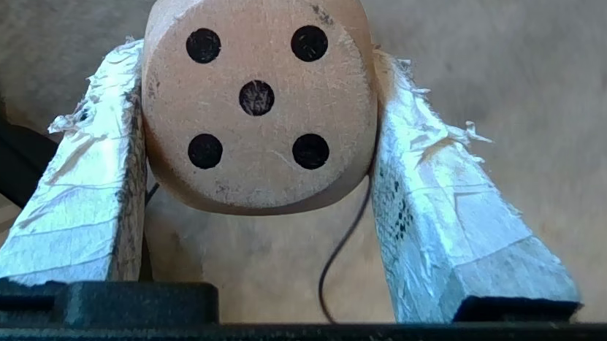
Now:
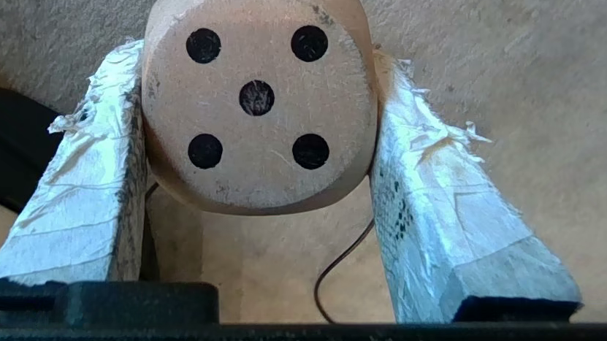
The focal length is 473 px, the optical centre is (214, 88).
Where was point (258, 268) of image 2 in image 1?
[262, 270]
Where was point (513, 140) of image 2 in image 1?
[512, 120]
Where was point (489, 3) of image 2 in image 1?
out of view
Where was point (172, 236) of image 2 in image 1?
[174, 233]
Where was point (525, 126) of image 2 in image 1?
[522, 105]
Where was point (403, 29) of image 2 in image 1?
[400, 3]
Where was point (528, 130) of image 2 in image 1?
[526, 109]
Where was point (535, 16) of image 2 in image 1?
out of view
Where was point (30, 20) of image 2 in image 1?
out of view
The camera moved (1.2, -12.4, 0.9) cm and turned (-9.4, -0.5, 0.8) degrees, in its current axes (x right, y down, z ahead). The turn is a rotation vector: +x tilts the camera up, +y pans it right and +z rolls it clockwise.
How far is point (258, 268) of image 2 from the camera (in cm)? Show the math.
Same point in image 1: (262, 270)
Lens distortion: small
Corrected for the turn = (262, 270) rotated by (9.4, 0.5, -0.8) degrees = (266, 185)
Parallax in y = 185 - 268 = -83 px
Pixels from centre = 185 - 88 = 97 px
Depth = (focal length * move down - pixels from centre * move ahead) / parallax = (473 * (-12.4) - 97 * 0.9) / (-83) = (-5865.2 - 87.3) / (-83) = -5952.5 / (-83) = 71.7 cm
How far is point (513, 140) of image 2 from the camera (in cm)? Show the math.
Same point in image 1: (512, 120)
Lens distortion: small
Corrected for the turn = (512, 120) rotated by (9.4, 0.5, -0.8) degrees = (519, 38)
Parallax in y = 38 - 140 = -102 px
Pixels from centre = 38 - 88 = -50 px
Depth = (focal length * move down - pixels from centre * move ahead) / parallax = (473 * (-12.4) - (-50) * 0.9) / (-102) = (-5865.2 - (-45)) / (-102) = -5820.2 / (-102) = 57.1 cm
